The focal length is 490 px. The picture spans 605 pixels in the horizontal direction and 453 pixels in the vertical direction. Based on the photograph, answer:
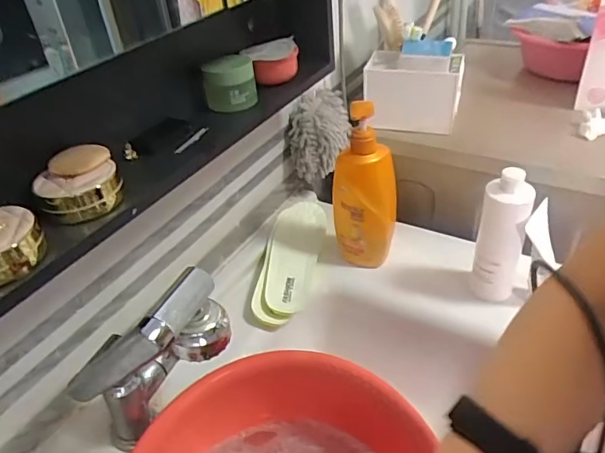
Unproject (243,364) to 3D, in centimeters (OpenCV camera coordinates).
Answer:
(-6.9, 16.1, 56.8)

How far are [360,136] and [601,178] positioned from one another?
0.381 meters

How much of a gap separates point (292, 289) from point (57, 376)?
0.333 metres

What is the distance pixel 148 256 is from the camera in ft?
2.007

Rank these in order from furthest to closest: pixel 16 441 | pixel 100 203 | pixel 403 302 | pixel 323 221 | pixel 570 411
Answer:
pixel 323 221 > pixel 403 302 > pixel 16 441 > pixel 100 203 > pixel 570 411

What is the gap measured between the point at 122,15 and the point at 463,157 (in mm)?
2265

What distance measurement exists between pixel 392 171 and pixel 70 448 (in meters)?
0.529

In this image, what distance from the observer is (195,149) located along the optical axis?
1.727 feet

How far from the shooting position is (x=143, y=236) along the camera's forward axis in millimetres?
591

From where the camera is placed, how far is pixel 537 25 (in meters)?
0.933

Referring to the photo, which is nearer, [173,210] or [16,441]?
[16,441]

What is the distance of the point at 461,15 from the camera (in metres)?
1.435

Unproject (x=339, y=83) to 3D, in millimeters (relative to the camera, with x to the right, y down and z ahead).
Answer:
(69, -268, 907)

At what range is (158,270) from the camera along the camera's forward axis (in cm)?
64.1

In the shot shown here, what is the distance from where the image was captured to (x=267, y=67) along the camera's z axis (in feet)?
2.024

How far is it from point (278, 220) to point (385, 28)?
380 mm

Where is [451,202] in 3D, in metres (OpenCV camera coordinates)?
(0.253, -0.040, 0.826)

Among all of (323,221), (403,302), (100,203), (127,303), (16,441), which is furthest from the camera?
(323,221)

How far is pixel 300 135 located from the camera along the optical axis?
0.797 metres

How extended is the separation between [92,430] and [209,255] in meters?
0.275

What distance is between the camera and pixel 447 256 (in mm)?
780

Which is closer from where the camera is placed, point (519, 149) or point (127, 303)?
point (127, 303)
